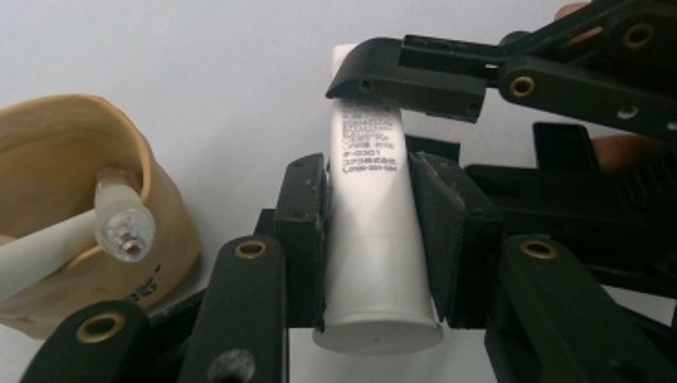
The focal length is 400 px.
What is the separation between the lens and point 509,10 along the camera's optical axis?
27.6 cm

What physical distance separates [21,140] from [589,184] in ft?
0.643

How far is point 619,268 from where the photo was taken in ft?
0.409

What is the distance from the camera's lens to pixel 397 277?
80 millimetres

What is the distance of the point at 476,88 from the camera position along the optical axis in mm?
101

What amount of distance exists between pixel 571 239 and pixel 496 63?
6.1 centimetres

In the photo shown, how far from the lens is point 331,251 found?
0.287 feet

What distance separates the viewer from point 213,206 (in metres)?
0.206

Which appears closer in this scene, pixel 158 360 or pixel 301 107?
pixel 158 360

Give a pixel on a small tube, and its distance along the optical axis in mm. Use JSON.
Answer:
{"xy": [371, 228], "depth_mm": 87}

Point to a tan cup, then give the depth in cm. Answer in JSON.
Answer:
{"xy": [50, 200], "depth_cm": 16.7}

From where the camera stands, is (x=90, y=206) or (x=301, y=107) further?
(x=301, y=107)

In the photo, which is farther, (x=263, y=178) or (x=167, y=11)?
(x=167, y=11)

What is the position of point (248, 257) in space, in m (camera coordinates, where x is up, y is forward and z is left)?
(-0.011, 0.068, 0.015)

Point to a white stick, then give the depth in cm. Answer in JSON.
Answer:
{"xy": [41, 255], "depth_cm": 10.7}

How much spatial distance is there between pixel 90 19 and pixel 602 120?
28.2cm

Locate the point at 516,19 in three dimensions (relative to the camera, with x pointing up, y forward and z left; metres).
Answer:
(0.119, 0.273, -0.122)

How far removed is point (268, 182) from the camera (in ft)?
0.700

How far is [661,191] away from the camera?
0.113m
